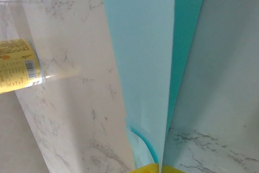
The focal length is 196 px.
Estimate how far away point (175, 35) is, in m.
0.102
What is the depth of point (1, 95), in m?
0.583
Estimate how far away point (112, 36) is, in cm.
14.4
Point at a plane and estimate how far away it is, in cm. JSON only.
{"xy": [143, 53], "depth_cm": 12.4}
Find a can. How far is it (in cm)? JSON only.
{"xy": [16, 65], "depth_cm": 27.4}
